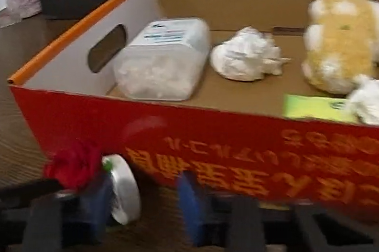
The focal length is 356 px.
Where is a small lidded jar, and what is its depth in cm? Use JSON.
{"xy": [125, 192], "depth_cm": 17.8}
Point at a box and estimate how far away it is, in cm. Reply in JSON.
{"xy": [240, 126], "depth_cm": 15.6}
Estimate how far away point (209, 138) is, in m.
0.170
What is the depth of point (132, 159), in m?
0.213
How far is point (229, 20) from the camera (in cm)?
37.0
